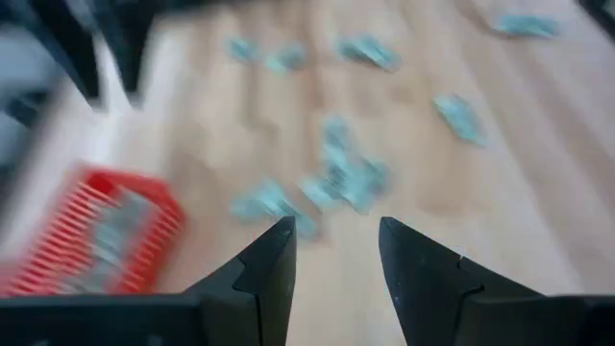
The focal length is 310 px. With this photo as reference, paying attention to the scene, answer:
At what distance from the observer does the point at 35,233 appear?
36.1cm

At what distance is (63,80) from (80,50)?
0.334 metres

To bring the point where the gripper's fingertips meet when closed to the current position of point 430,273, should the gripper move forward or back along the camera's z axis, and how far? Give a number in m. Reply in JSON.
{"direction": "back", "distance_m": 0.040}

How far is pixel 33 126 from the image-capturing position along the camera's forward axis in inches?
17.60

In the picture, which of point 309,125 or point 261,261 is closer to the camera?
point 261,261

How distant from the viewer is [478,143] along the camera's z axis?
11.51 inches

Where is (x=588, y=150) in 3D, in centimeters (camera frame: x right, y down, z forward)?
(24.1, -2.2, 26.7)

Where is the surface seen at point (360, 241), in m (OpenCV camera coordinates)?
(0.044, 0.058, 0.272)

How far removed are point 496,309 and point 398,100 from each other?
315 mm

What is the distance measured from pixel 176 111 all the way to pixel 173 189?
0.398ft

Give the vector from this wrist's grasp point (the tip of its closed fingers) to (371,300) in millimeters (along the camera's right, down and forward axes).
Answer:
(39, 80, 138)

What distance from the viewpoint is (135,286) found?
10.46 inches

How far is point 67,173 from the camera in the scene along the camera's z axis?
0.400 m

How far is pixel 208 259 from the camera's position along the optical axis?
0.296m

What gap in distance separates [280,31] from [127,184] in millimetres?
292

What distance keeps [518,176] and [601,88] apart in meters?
0.127

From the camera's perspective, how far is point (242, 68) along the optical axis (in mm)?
424

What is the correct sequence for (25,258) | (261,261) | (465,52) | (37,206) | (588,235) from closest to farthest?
1. (261,261)
2. (588,235)
3. (25,258)
4. (465,52)
5. (37,206)

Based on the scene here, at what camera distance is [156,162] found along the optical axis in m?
0.374

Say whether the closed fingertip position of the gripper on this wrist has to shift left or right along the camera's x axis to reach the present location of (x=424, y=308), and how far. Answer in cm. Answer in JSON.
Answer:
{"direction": "right", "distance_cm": 1.7}

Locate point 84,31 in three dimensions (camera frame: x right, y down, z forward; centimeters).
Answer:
(-19.0, -12.1, 25.8)

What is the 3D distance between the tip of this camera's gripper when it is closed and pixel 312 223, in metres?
0.177

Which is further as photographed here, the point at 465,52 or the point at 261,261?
the point at 465,52

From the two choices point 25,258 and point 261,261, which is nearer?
point 261,261

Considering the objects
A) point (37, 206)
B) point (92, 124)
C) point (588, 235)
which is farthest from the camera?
point (92, 124)

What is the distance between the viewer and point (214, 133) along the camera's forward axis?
1.236 feet

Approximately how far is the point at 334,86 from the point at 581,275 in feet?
0.935
